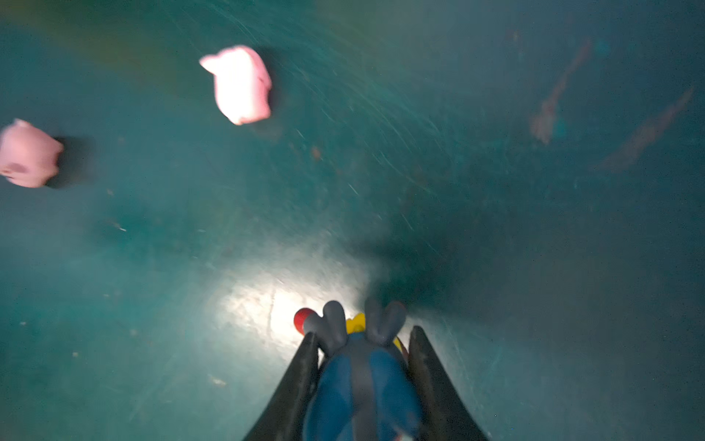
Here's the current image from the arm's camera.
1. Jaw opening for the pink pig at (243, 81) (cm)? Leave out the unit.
3.6
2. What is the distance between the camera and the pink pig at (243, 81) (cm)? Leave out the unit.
15.2
